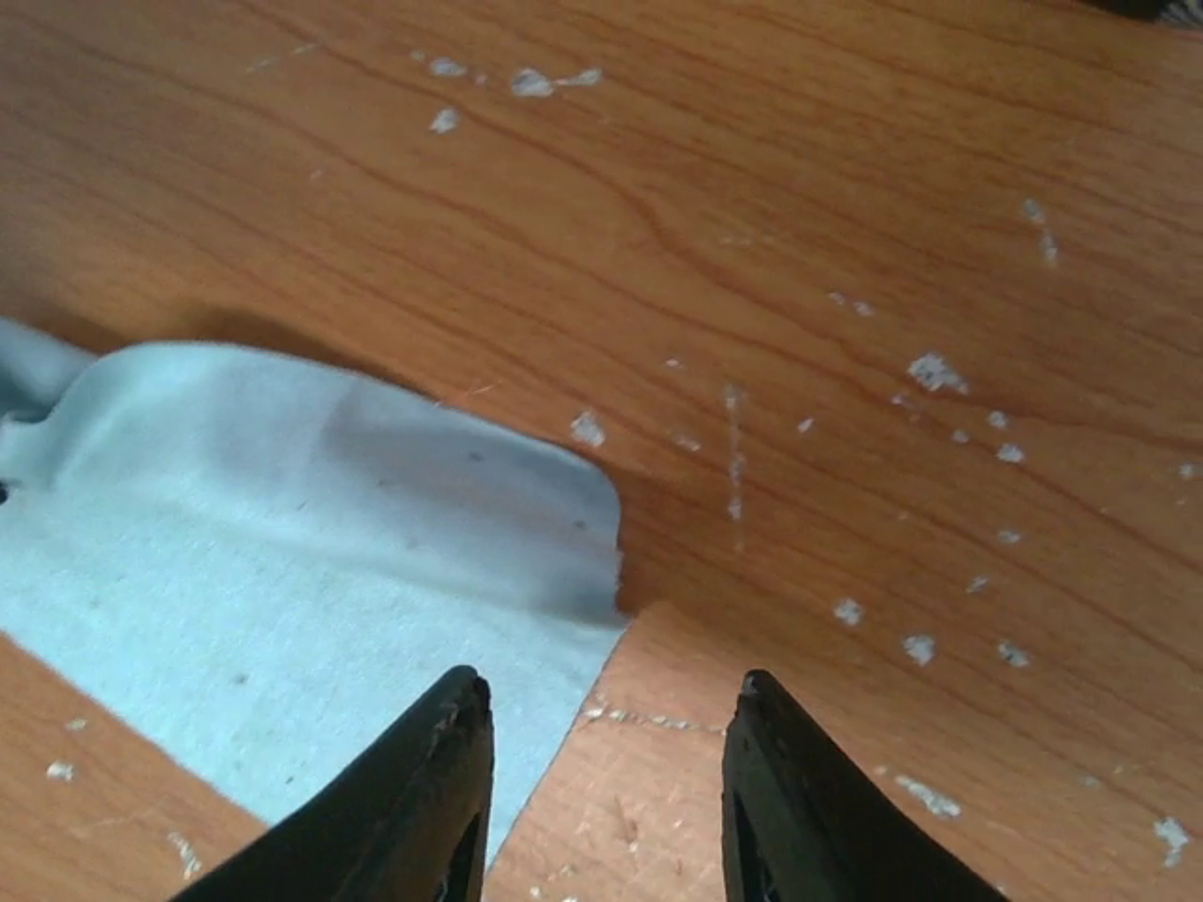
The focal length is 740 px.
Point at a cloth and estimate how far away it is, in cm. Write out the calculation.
Location: (256, 544)
Endpoints: (259, 817), (327, 367)
Apparent size = sqrt((327 - 259)**2 + (817 - 367)**2) = 455 px
Actual size ~ 9.0 cm
Depth = focal length * actual size / apparent size = 740 * 9.0 / 455 = 14.6 cm
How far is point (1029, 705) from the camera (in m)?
0.11
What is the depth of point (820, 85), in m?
0.12
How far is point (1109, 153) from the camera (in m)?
0.11
